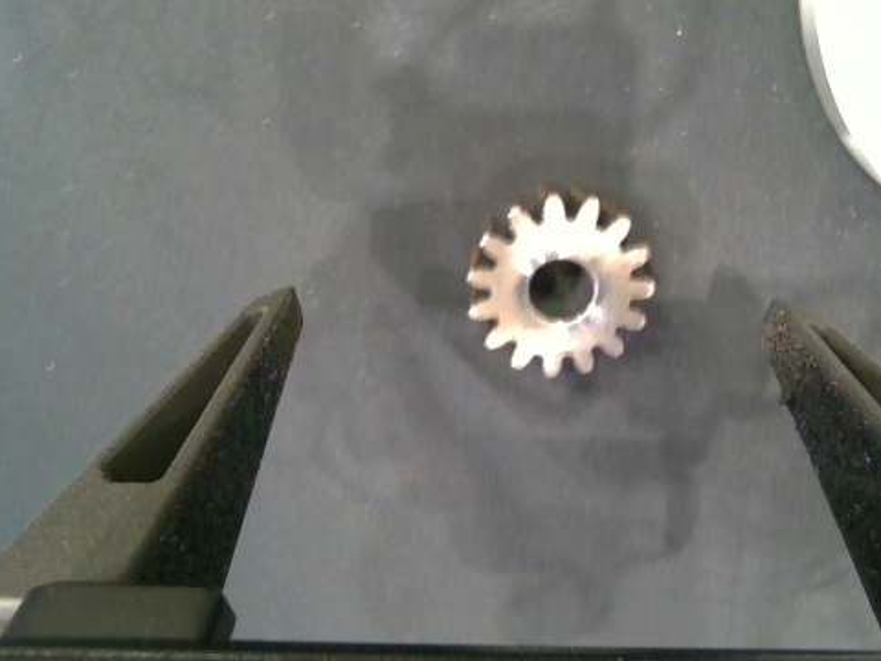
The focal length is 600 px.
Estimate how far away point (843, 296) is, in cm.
16.3
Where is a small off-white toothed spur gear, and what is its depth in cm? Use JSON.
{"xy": [553, 278], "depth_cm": 14.5}
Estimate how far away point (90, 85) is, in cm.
14.3
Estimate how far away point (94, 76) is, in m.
0.142
